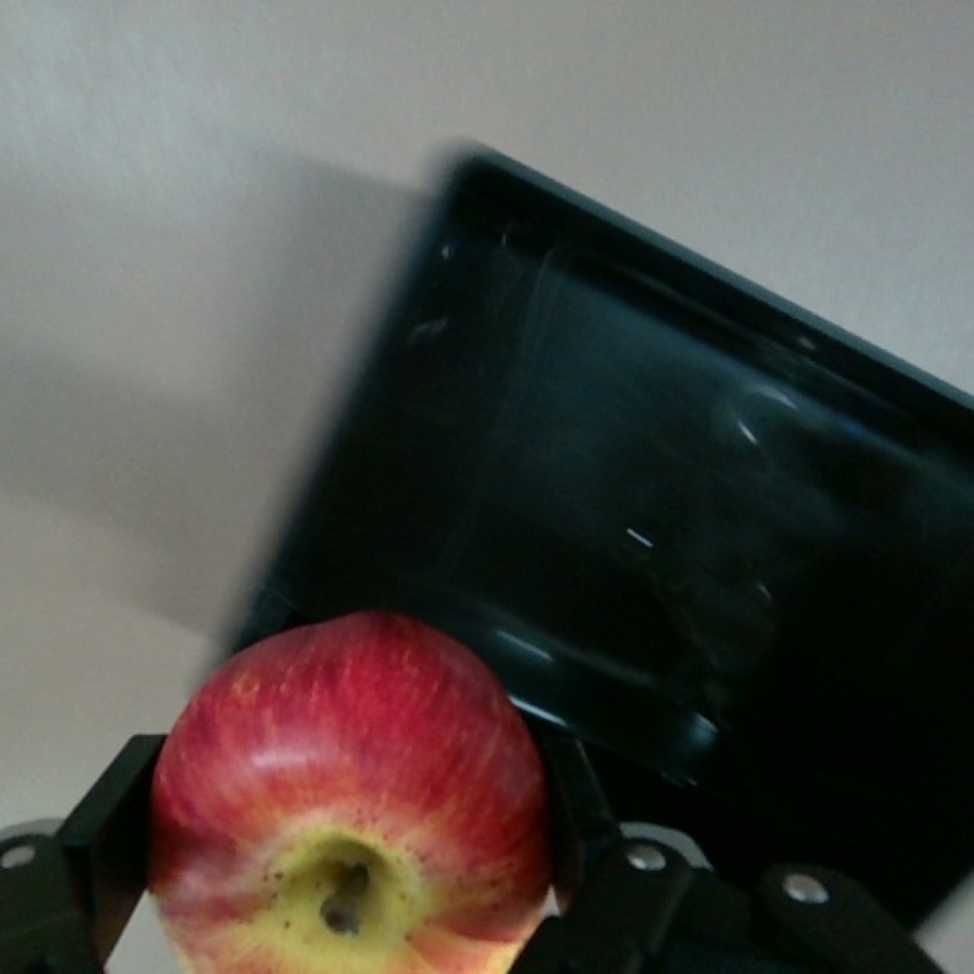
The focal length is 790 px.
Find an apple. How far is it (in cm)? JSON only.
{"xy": [352, 780], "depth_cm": 12.3}
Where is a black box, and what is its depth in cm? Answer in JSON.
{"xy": [662, 528], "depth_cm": 40.4}
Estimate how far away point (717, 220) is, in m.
0.368
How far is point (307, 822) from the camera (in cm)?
12.2
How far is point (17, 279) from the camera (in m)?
0.392
